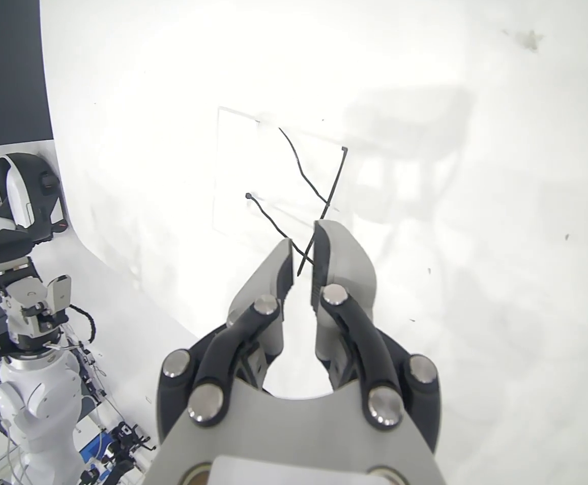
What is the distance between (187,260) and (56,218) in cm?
318.0

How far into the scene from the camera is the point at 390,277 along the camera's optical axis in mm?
186

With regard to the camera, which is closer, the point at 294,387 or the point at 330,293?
the point at 330,293

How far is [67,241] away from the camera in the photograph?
8.305 feet

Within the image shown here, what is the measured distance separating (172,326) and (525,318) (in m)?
2.141

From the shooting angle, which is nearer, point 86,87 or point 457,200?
point 457,200

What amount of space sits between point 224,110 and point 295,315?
200mm

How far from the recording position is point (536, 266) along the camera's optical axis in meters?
0.139

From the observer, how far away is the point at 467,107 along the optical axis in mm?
127

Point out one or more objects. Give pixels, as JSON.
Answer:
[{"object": "clear sheet", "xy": [223, 184]}, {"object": "zip tie", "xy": [337, 177]}, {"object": "curved tie", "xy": [305, 177]}]

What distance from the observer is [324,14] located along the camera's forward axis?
14.0cm

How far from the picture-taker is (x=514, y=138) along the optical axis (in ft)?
0.402

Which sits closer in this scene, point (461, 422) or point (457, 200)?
point (457, 200)

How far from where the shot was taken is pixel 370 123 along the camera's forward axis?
152 millimetres

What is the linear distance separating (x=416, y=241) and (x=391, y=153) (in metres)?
0.061

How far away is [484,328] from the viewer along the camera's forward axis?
0.167 m

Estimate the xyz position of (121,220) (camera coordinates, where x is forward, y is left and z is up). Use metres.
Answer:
(0.345, 0.250, 0.031)

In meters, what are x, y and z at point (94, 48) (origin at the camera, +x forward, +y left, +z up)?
(0.242, 0.222, 0.216)
